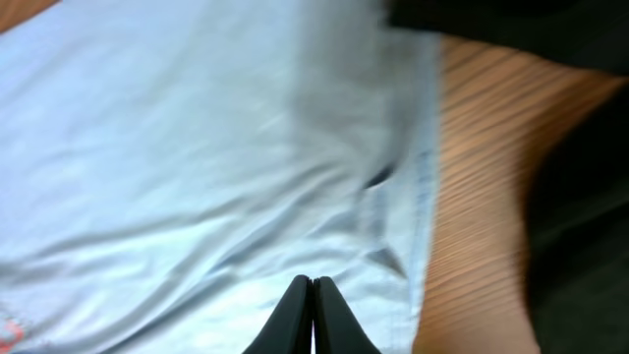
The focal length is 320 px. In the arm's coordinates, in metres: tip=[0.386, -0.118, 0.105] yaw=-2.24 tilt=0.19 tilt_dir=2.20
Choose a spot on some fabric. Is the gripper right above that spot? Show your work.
Fabric: pixel (210, 118)
Spot straight below the gripper: (322, 128)
Offset right in the picture ≈ -0.064 m
Offset up in the picture ≈ 0.004 m
Picture right, in the arm's axes = (cos(yaw), sin(yaw)) = (cos(-2.24), sin(-2.24)) = (-0.620, -0.784)
Picture up, in the arm's axes = (-sin(yaw), cos(yaw)) = (0.784, -0.620)
Move = offset right * picture right + offset up * picture up = -0.064 * (-0.620, -0.784) + 0.004 * (0.784, -0.620) = (0.043, 0.048) m
Goal = tip + move = (0.386, -0.118) + (0.043, 0.048) = (0.429, -0.070) m
Length of the move = sqrt(0.043^2 + 0.048^2) = 0.064 m
Lined up (within 0.02 m)? 0.064 >= 0.02, so no
